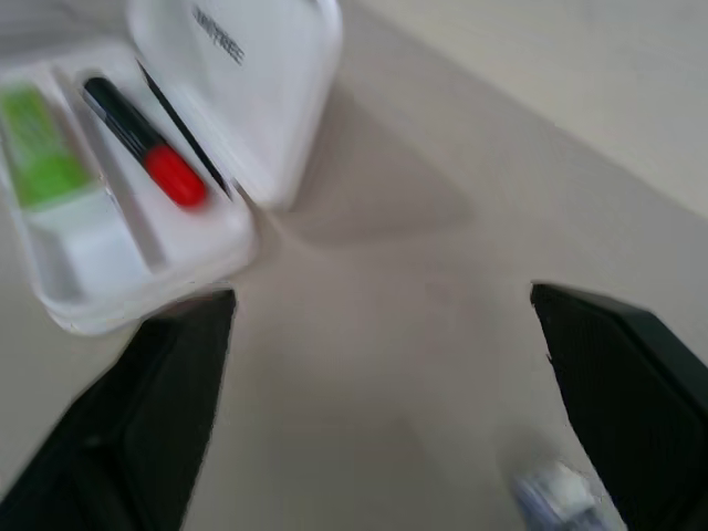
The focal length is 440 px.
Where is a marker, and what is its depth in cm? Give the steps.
Pixel: (136, 133)
Opposite edges: (131, 153), (156, 131)
Apparent span = √((156 - 131)² + (153 - 131)²) = 33 px
Physical span ≈ 1.6 cm
Distance = focal length × physical span / apparent span = 440 × 1.6 / 33 = 21.3 cm
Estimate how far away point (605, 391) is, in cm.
7.4
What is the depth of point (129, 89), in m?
0.239
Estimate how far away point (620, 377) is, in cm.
7.0
